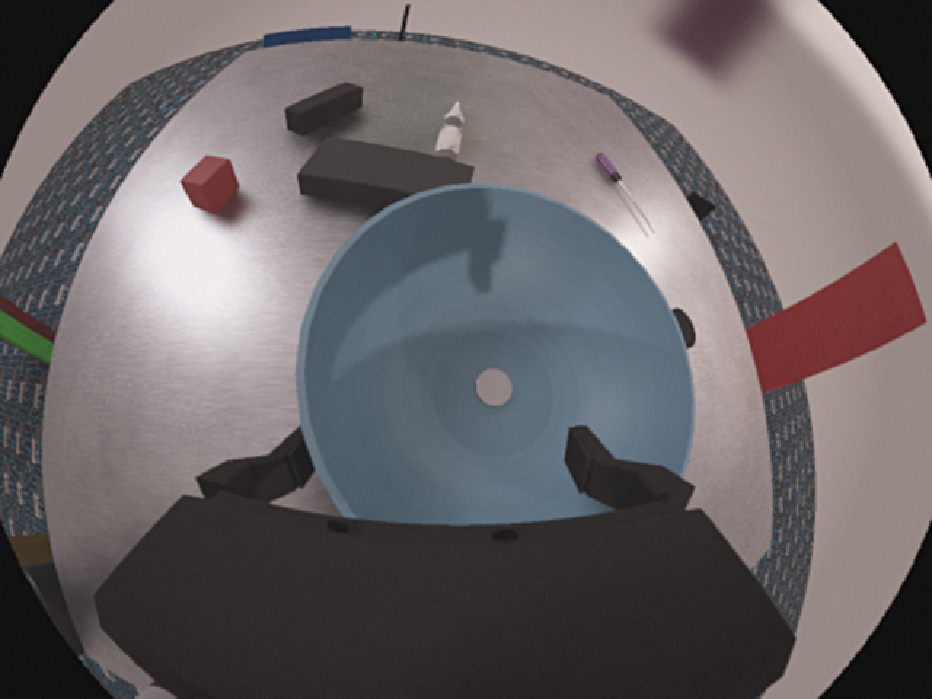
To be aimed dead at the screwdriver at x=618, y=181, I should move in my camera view up.
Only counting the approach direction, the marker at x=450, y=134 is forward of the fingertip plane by 157 mm.
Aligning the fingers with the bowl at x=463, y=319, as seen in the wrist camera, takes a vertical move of 30 mm up.
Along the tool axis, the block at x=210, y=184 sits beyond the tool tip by 70 mm.
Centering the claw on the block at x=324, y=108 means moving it 113 mm left and 209 mm up.
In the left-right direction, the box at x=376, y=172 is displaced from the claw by 49 mm left.
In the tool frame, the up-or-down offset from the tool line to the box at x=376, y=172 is 124 mm up.
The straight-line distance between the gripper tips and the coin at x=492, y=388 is 63 mm.
